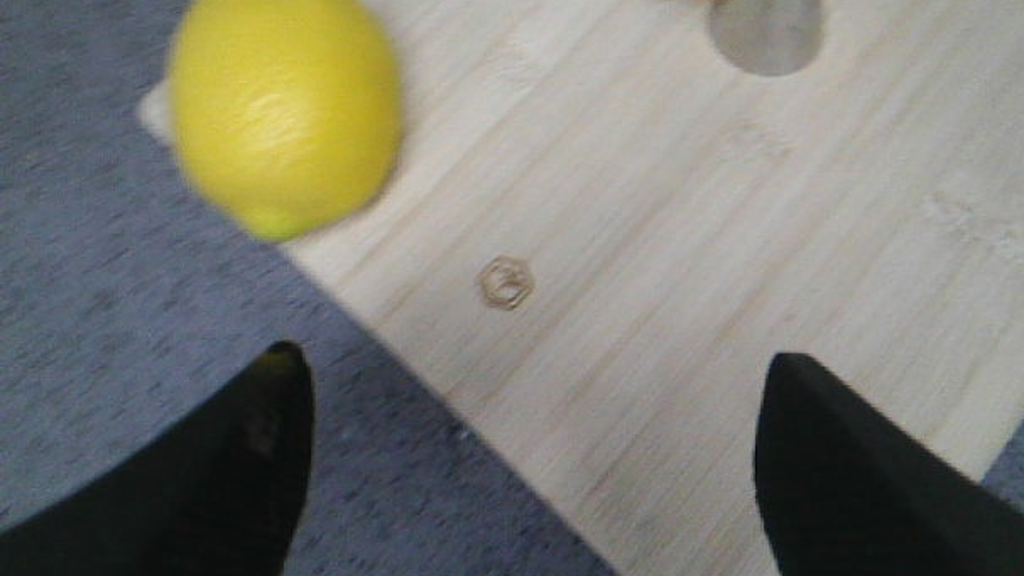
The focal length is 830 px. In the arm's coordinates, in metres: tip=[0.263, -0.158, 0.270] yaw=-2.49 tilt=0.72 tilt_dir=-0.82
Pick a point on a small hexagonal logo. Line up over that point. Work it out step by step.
Small hexagonal logo: pixel (502, 286)
Going straight down, the gripper lands at: (562, 448)
Gap right in the picture ≈ -0.019 m
Gap up in the picture ≈ 0.047 m
Picture right, in the arm's axes = (cos(yaw), sin(yaw)) = (cos(-2.49), sin(-2.49)) = (-0.795, -0.606)
Picture up, in the arm's axes = (-sin(yaw), cos(yaw)) = (0.606, -0.795)
Move = gap right × picture right + gap up × picture up = -0.019 × (-0.795, -0.606) + 0.047 × (0.606, -0.795) = (0.044, -0.026) m
Goal = tip + move = (0.263, -0.158) + (0.044, -0.026) = (0.307, -0.184) m
Distance to move = √(0.044² + (-0.026)²) = 0.051 m
Lined up already (within 0.02 m)? 0.051 ≥ 0.02, so no
